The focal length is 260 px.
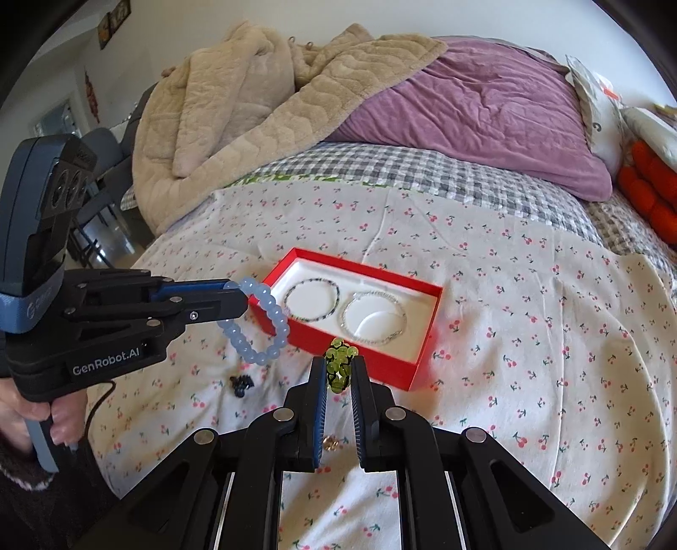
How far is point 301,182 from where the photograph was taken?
0.449 metres

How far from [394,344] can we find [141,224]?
1202 mm

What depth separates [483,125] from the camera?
1.459 feet

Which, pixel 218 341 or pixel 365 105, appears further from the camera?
pixel 365 105

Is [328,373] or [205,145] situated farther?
[205,145]

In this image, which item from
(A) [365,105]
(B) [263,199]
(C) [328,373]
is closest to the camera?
(C) [328,373]

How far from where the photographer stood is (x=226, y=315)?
14.3cm

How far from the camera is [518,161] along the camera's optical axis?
1.418 feet

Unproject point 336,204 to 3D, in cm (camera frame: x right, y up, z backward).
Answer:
(-0.4, 15.9, -42.4)

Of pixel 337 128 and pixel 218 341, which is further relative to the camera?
pixel 337 128

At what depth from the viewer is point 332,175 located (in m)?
0.456

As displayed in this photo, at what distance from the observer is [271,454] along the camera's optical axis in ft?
0.186

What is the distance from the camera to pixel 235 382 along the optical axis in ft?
0.809

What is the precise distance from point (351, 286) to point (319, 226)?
0.163 m

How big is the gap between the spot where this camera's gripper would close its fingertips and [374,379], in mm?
130

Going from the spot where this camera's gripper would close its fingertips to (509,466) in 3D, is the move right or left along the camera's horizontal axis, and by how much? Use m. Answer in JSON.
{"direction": "right", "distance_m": 0.042}

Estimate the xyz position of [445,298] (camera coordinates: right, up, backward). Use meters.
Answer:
(0.125, 0.000, -0.290)

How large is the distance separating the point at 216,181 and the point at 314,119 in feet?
0.947

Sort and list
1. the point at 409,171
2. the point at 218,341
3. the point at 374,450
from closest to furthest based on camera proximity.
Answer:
the point at 374,450 < the point at 218,341 < the point at 409,171

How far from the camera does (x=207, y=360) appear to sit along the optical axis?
0.900 ft

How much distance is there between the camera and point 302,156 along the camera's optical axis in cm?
53.4

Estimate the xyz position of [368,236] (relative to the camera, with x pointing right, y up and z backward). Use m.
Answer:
(0.045, 0.093, -0.382)

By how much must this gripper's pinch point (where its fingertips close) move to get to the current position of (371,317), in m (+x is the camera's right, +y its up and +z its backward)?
(0.031, 0.017, -0.129)

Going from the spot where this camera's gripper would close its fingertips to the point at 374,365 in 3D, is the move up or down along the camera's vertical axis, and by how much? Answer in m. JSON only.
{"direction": "down", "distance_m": 0.023}

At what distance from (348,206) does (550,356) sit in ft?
1.221

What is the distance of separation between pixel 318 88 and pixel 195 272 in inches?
22.56

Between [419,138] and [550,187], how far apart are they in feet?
1.082
